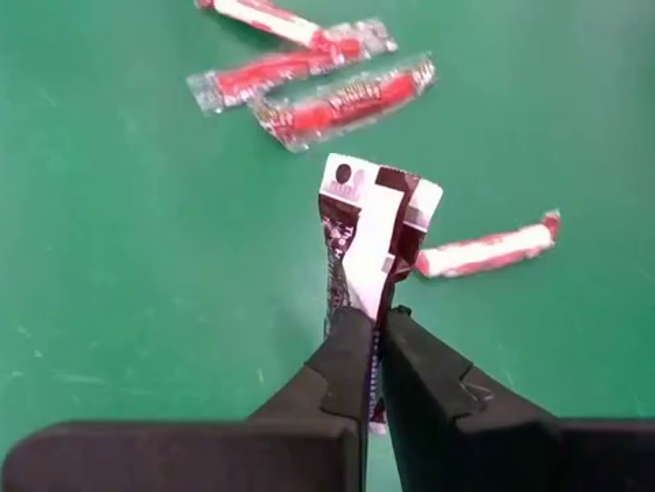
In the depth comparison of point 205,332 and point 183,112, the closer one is point 205,332.
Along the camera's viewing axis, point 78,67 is 231 mm out.
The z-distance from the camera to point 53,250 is 193 mm.
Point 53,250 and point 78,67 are 102 mm apart.
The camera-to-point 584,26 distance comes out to 273 mm.
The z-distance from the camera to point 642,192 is 230 mm.
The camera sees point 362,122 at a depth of 231 mm.
